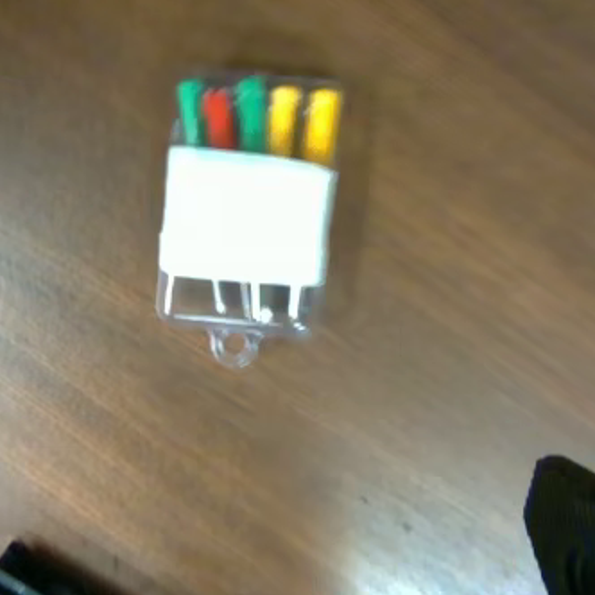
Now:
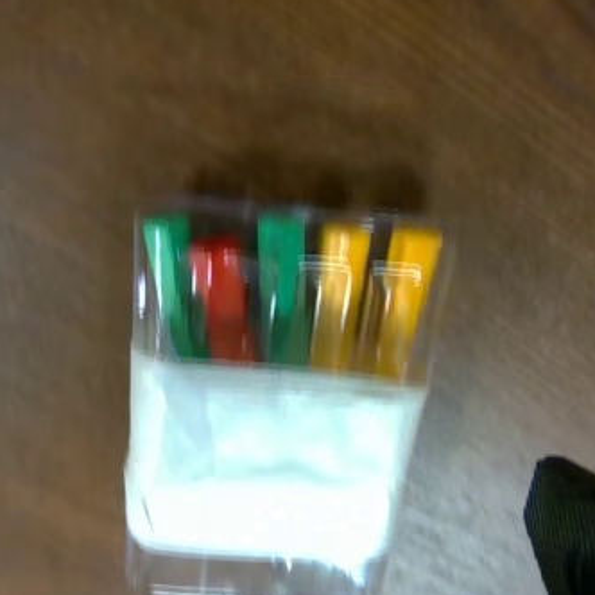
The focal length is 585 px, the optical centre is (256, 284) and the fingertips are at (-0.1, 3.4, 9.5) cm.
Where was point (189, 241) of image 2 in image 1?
[201, 91]
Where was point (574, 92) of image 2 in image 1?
[405, 25]
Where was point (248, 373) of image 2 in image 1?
[232, 154]
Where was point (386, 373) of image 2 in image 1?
[311, 160]
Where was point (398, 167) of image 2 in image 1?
[314, 66]
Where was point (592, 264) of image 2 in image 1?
[427, 121]
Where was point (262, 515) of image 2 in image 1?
[241, 244]
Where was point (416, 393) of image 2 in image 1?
[329, 170]
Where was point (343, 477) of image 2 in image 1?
[288, 218]
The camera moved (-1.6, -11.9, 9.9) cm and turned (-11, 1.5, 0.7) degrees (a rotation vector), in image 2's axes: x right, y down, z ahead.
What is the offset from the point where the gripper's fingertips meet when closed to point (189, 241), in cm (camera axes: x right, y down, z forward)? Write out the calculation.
Same point in image 1: (201, 91)
Lens distortion: small
With the camera's turn undone = (201, 91) rotated by (11, -1.5, -0.7) degrees = (177, -44)
Disparity in y = -44 - 241 = -285 px
Pixels from centre = -44 - 284 = -328 px
Depth = (focal length * move down - pixels from centre * move ahead) / disparity = (585 * (-11.9) - (-328) * 9.9) / (-285) = (-6961.5 - (-3247.2)) / (-285) = -3714.3 / (-285) = 13.0 cm
Right of the camera = (x - centre x) * depth / focal length = (189 - 256) * 13.0 / 585 = -1.5 cm
Down from the camera = (y - centre y) * depth / focal length = (241 - 284) * 13.0 / 585 = -1.0 cm
From the fingertips = (right, down, depth) - fingertips = (-1.5, -1.0, 13.0) - (-0.1, 3.4, 9.5) = (-1.4, -4.4, 3.5) cm
Between the fingers? no
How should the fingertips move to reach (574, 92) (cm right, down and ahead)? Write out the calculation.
Same point in image 1: (405, 25)
Lens distortion: small
With the camera's turn undone = (405, 25) rotated by (11, -1.5, -0.7) degrees = (401, -123)
Disparity in y = -123 - 92 = -215 px
Pixels from centre = -123 - 284 = -407 px
Depth = (focal length * move down - pixels from centre * move ahead) / disparity = (585 * (-11.9) - (-407) * 9.9) / (-215) = (-6961.5 - (-4029.3)) / (-215) = -2932.2 / (-215) = 13.6 cm
Right of the camera = (x - centre x) * depth / focal length = (574 - 256) * 13.6 / 585 = 7.4 cm
Down from the camera = (y - centre y) * depth / focal length = (92 - 284) * 13.6 / 585 = -4.5 cm
From the fingertips = (right, down, depth) - fingertips = (7.4, -4.5, 13.6) - (-0.1, 3.4, 9.5) = (7.5, -7.9, 4.1) cm
Between the fingers? no
